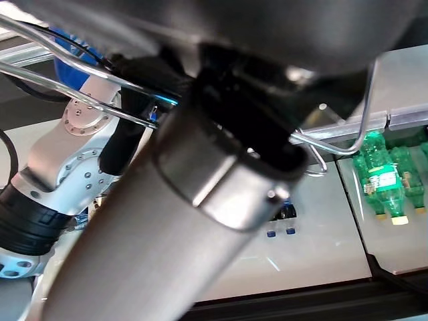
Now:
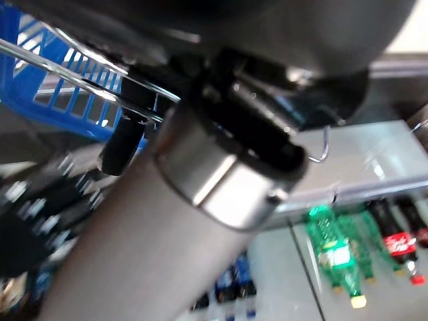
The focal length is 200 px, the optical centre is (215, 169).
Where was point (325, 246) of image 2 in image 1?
[370, 171]
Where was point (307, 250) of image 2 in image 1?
[353, 182]
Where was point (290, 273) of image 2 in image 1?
[332, 202]
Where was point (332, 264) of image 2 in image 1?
[375, 187]
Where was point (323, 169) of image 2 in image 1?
[381, 98]
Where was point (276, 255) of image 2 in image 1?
[318, 186]
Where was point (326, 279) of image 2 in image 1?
[369, 208]
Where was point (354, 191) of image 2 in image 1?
[412, 114]
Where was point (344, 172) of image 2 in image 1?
[407, 100]
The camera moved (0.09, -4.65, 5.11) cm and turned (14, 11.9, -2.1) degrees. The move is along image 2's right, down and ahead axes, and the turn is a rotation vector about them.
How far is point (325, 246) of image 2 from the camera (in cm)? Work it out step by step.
Same point in image 1: (370, 171)
Lens distortion: small
Without the rotation = (370, 171) rotated by (-14, -11.9, 2.1) degrees = (315, 222)
Parallax in y = 222 - 246 = -24 px
Pixels from centre = 222 - 169 = 53 px
Depth = (focal length * move down - pixels from centre * move ahead) / parallax = (200 * (-4.65) - 53 * 5.11) / (-24) = (-930 - 270.83) / (-24) = -1200.83 / (-24) = 50.0 cm
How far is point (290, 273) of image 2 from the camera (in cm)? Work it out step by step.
Same point in image 1: (332, 202)
Lens distortion: small
Without the rotation = (332, 202) rotated by (-14, -11.9, 2.1) degrees = (286, 253)
Parallax in y = 253 - 273 = -20 px
Pixels from centre = 253 - 169 = 84 px
Depth = (focal length * move down - pixels from centre * move ahead) / parallax = (200 * (-4.65) - 84 * 5.11) / (-20) = (-930 - 429.24) / (-20) = -1359.24 / (-20) = 68.0 cm
